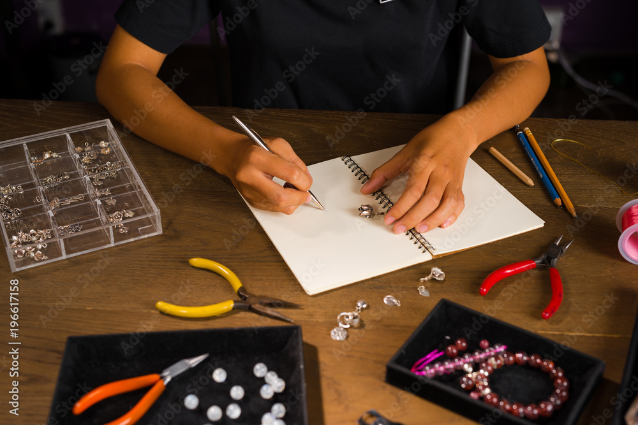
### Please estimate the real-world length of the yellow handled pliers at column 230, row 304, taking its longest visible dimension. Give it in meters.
About 0.131 meters.

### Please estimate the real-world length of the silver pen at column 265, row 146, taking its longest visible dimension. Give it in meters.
About 0.140 meters.

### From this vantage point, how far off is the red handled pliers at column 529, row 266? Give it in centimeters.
About 79.4 centimeters.

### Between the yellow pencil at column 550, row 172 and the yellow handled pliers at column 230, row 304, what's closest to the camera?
The yellow handled pliers.

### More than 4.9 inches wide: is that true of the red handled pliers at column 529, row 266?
No.

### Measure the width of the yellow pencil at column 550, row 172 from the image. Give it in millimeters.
About 7 millimeters.

